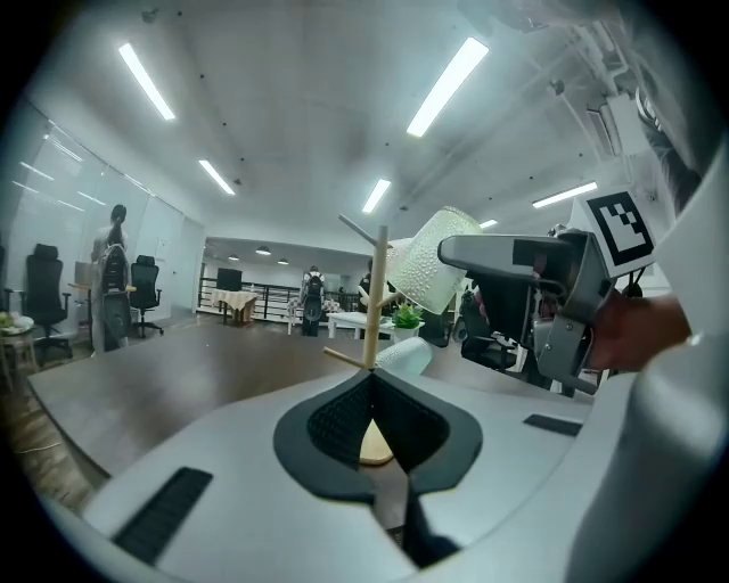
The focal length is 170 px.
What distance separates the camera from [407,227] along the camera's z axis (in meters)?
5.10

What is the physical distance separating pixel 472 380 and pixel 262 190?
550.5cm

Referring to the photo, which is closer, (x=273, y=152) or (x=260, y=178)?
(x=273, y=152)

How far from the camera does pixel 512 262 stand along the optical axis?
0.10 m

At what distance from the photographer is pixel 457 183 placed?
3.04 metres

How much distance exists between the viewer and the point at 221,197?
3.58 m

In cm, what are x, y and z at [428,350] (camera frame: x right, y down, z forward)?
(11.3, 11.4, 29.1)

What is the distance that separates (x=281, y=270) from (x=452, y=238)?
5.74 metres

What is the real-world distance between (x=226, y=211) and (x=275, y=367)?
534.5 centimetres

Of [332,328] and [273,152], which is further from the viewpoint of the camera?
[273,152]

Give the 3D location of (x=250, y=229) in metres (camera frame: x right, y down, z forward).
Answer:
(-3.113, -1.550, 3.977)

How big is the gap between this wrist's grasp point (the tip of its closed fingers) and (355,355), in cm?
56.3

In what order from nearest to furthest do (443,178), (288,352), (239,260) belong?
(288,352), (443,178), (239,260)

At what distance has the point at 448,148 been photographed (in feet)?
7.59

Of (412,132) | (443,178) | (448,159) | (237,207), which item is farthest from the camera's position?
(237,207)

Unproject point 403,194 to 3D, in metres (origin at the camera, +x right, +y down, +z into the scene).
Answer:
(0.923, -2.293, 3.883)

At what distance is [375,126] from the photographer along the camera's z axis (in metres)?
2.17

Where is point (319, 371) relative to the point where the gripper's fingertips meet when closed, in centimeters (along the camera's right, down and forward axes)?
(-14.3, 19.3, 35.1)

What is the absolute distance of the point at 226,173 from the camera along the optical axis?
3.05m

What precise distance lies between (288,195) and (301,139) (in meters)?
1.89

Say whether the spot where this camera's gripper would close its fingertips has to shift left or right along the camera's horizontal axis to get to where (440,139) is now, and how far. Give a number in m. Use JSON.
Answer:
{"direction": "right", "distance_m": 1.204}

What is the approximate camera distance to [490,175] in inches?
100.15

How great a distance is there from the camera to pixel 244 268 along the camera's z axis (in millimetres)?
4772

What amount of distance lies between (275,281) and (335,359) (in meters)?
5.29

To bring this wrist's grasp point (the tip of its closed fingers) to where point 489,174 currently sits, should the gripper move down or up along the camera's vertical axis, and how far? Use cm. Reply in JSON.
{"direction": "up", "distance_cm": 221.0}

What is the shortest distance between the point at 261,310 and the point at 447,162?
5.32 meters

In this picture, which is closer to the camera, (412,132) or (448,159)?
(412,132)
